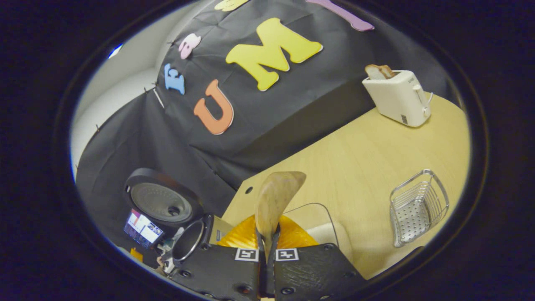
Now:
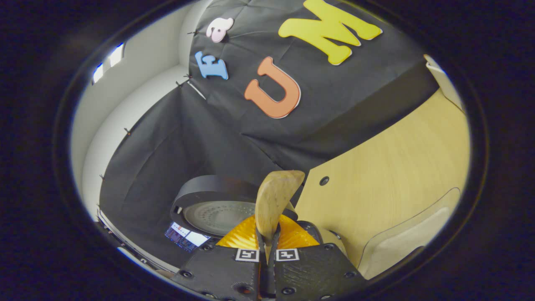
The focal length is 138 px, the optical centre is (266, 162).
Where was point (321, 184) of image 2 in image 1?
[246, 192]
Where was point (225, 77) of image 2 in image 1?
[182, 93]
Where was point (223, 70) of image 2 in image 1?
[182, 85]
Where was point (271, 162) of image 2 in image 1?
[211, 172]
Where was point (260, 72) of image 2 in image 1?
[207, 92]
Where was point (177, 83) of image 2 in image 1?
[145, 89]
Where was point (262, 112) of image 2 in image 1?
[205, 128]
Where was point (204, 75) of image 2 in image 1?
[167, 87]
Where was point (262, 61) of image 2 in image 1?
[210, 83]
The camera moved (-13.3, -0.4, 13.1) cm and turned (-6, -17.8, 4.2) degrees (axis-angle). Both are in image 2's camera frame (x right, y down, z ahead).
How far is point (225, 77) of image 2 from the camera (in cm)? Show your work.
Same point in image 1: (182, 93)
Lens distortion: too large to triangulate
Depth ~ 64.1 cm
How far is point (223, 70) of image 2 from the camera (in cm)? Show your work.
Same point in image 1: (182, 85)
Lens distortion: too large to triangulate
Depth ~ 59.6 cm
